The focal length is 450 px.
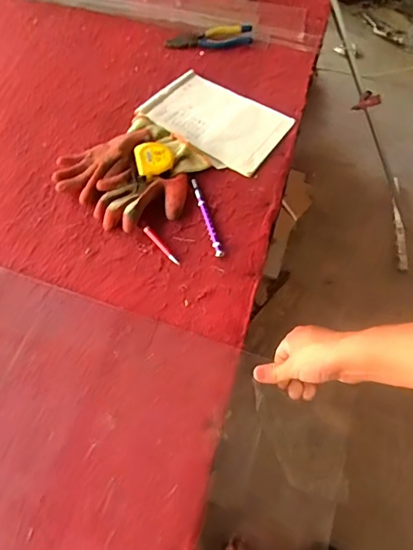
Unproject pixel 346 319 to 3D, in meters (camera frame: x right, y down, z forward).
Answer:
(0.524, 0.166, 1.695)

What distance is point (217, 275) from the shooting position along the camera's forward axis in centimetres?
72.1

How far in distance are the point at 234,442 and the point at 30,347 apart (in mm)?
868

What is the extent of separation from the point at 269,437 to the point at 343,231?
94.0 centimetres

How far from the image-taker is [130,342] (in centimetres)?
66.2

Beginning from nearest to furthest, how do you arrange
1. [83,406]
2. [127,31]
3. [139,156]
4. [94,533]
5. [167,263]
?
[94,533], [83,406], [167,263], [139,156], [127,31]

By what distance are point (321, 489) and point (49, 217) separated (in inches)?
42.95

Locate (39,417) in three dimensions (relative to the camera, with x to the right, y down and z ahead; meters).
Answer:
(-0.219, 0.187, 0.603)

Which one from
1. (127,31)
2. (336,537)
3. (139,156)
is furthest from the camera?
(336,537)

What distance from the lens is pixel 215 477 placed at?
1.199 metres

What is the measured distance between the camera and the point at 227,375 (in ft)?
2.073

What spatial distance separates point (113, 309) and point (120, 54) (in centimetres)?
64.5

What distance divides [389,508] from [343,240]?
98.7cm

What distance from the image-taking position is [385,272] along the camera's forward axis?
1.826m

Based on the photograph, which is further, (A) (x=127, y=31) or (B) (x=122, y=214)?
(A) (x=127, y=31)

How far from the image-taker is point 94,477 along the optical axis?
57.4 centimetres

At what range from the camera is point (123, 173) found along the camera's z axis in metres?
0.776

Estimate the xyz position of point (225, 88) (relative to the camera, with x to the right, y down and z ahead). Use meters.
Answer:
(0.041, -0.396, 0.955)

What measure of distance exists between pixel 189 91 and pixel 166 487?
0.747 m

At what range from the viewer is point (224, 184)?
32.08 inches

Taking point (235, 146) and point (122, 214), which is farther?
point (235, 146)

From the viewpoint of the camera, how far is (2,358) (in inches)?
25.50

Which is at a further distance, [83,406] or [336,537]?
[336,537]
